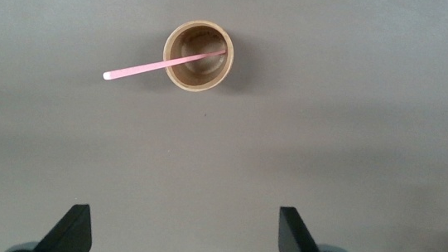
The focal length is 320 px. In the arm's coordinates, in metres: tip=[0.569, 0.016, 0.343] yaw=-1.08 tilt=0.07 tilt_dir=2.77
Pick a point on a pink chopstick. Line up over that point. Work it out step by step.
Pink chopstick: pixel (159, 66)
Spot straight below the gripper: (212, 99)
Error right in the picture ≈ -0.053 m
Error up in the picture ≈ 0.061 m
Picture right, in the arm's axes = (cos(yaw), sin(yaw)) = (cos(-1.08), sin(-1.08)) = (0.471, -0.882)
Picture up, in the arm's axes = (-sin(yaw), cos(yaw)) = (0.882, 0.471)
Move = error right × picture right + error up × picture up = -0.053 × (0.471, -0.882) + 0.061 × (0.882, 0.471) = (0.029, 0.075) m
New position = tip + move = (0.569, 0.016) + (0.029, 0.075) = (0.598, 0.091) m
Distance to move = √(0.029² + 0.075²) = 0.080 m
Lined up before the move (within 0.02 m)? 0.080 ≥ 0.02, so no
